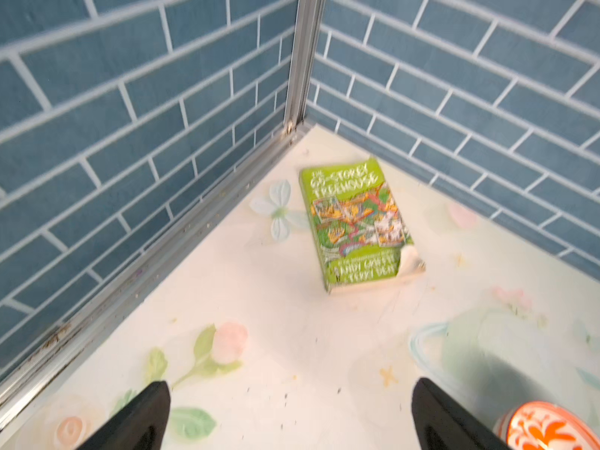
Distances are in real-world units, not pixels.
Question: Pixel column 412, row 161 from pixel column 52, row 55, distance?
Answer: The actual distance between pixel column 412, row 161 and pixel column 52, row 55 is close to 50.4 cm.

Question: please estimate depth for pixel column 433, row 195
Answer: The depth at pixel column 433, row 195 is 49.6 cm.

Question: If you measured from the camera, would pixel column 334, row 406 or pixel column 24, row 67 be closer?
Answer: Looking at pixel column 334, row 406 and pixel column 24, row 67, what sits nearer the lens is pixel column 24, row 67.

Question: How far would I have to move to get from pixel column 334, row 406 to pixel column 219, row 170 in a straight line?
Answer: Pixel column 219, row 170 lies at a distance from pixel column 334, row 406 of about 37.5 cm.

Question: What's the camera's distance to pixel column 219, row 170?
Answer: Pixel column 219, row 170 lies at roughly 44.6 cm from the camera.

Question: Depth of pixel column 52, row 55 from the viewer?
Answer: The distance between the camera and pixel column 52, row 55 comes out to 18.3 cm.

